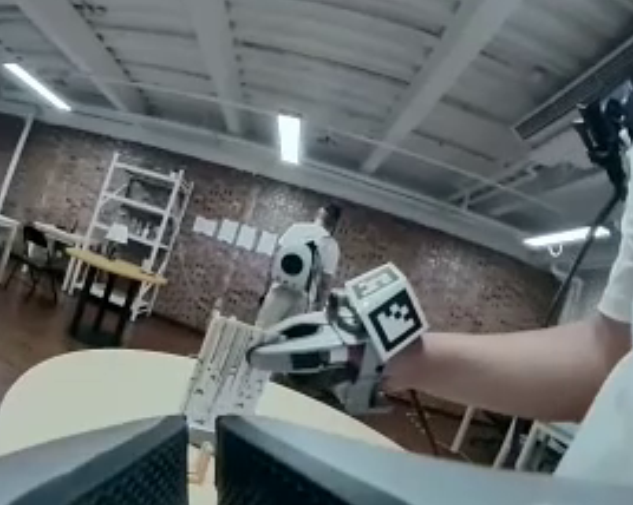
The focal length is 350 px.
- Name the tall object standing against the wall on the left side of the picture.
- It is a white shelving unit.
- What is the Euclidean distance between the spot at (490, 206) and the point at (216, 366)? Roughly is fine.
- 5.2 metres
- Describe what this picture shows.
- In a brick-walled room with a white ceiling, a person's arm reaches in wearing a gripper-like device with a black-and-white marker, holding a pale slotted object over a light-coloured table, while another person stands in the background.
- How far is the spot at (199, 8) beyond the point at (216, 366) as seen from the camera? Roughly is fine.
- 1.7 metres
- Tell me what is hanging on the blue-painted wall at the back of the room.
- The back wall is brown brick rather than painted blue, and a row of white sheets hangs on it.
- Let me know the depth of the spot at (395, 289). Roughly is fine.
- 0.4 metres
